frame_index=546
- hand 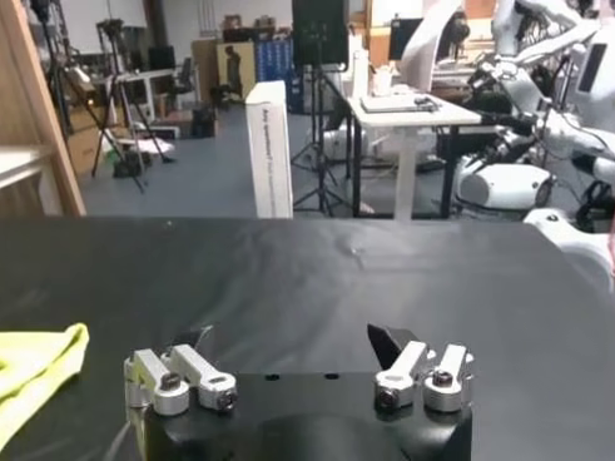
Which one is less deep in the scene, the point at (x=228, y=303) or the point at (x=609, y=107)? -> point at (x=228, y=303)
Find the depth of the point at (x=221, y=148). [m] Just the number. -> 4.47
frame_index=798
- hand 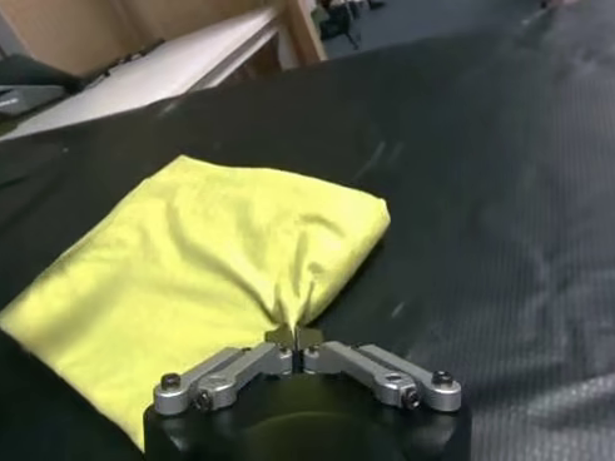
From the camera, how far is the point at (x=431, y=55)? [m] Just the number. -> 0.47
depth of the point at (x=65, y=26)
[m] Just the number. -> 1.73
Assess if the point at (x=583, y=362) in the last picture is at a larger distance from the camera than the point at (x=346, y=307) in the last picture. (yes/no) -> No.
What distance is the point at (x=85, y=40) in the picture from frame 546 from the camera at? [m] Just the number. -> 4.68
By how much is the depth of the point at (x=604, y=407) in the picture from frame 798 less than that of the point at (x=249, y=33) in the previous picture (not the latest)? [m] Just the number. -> 5.44
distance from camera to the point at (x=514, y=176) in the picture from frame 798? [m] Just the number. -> 0.27
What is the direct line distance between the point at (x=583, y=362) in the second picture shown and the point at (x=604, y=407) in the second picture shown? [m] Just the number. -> 0.02
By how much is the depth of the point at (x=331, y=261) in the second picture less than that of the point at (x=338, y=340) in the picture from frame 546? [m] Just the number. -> 0.13
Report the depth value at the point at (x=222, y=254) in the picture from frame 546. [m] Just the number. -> 0.53
